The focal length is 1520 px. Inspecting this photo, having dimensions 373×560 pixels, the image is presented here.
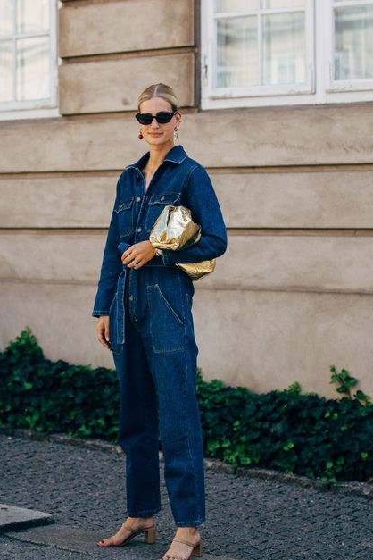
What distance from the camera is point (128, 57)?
11083 millimetres

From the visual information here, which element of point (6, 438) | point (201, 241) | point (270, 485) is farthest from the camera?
point (6, 438)

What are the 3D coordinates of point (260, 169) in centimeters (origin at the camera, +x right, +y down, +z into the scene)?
(50, -75, 1026)

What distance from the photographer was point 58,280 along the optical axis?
37.5ft

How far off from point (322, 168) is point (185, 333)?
3472mm

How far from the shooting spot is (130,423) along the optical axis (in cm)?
696

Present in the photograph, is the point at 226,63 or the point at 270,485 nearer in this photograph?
the point at 270,485

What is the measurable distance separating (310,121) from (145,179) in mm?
3206

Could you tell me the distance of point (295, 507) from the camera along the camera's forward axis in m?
8.42

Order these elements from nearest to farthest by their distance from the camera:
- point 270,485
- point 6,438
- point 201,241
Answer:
point 201,241 → point 270,485 → point 6,438

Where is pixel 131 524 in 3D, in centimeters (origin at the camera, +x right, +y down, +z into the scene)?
(-25, 113, 704)

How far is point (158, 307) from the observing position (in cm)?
672

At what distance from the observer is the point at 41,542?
7.15 m

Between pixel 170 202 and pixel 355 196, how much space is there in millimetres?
3206

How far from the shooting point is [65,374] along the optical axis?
10.9 m

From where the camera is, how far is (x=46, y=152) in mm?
11484

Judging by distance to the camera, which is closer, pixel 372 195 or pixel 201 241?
pixel 201 241

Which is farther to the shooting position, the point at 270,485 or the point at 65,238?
the point at 65,238

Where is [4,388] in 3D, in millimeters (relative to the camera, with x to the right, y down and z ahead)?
(-1328, 796, 11121)

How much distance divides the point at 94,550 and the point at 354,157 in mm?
3756

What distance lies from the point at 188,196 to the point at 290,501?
2506 mm

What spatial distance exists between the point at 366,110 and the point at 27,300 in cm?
328

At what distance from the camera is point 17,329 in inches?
461
